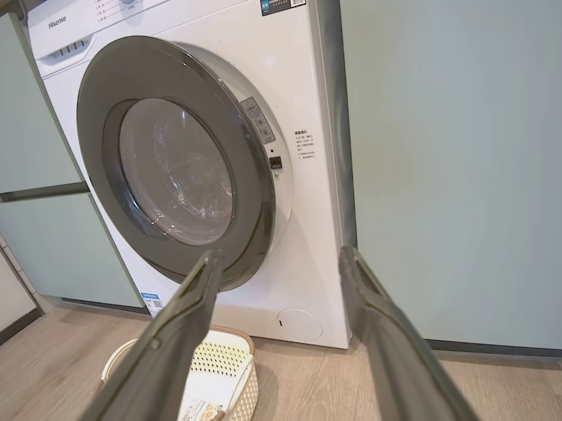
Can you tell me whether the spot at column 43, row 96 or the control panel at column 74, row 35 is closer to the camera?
control panel at column 74, row 35
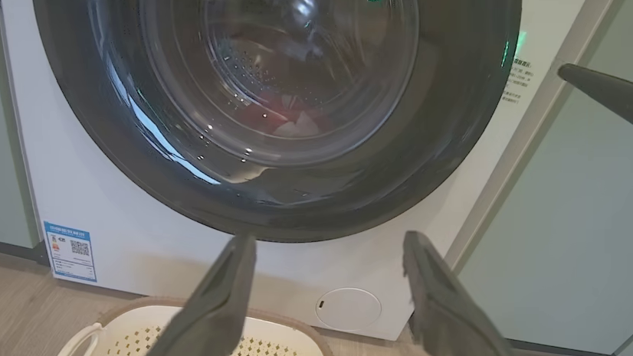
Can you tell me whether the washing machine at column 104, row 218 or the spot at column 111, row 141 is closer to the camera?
spot at column 111, row 141
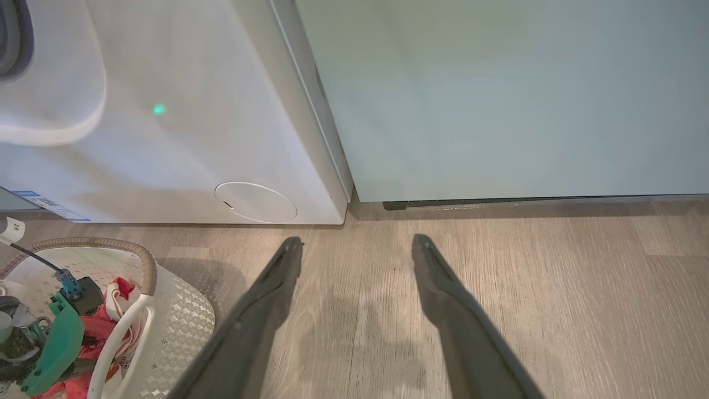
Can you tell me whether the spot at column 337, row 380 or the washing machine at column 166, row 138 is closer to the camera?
washing machine at column 166, row 138
